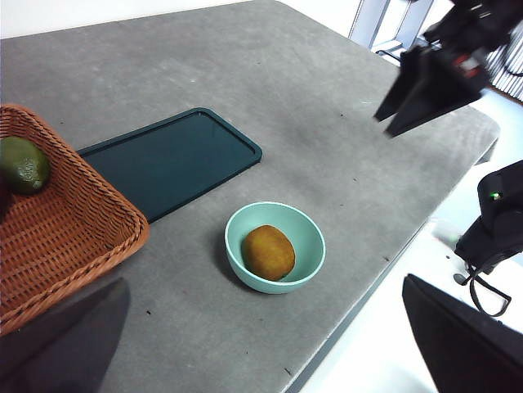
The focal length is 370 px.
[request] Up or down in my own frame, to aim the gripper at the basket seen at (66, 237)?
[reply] Down.
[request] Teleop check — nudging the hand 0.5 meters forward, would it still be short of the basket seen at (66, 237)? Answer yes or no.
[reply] No.
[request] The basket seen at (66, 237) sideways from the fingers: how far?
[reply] 23.1 centimeters left.
